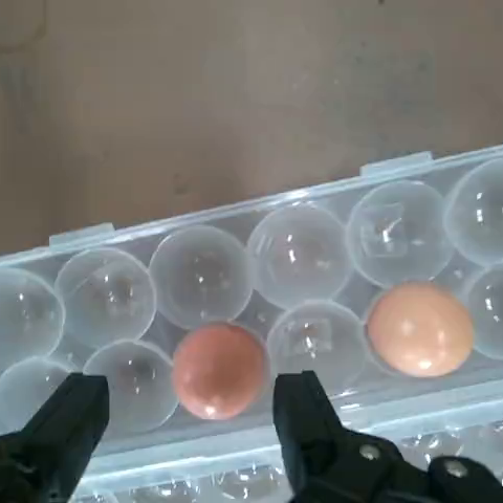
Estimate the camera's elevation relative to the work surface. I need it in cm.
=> 21.6
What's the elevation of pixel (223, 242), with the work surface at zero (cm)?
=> 2.5
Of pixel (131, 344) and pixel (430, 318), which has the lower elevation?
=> pixel (131, 344)
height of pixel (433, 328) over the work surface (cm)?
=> 4.8
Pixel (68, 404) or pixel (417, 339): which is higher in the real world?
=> pixel (68, 404)
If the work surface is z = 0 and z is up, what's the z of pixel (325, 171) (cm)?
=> 0.0
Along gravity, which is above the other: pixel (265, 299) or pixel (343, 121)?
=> pixel (265, 299)
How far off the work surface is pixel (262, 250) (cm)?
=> 2.3
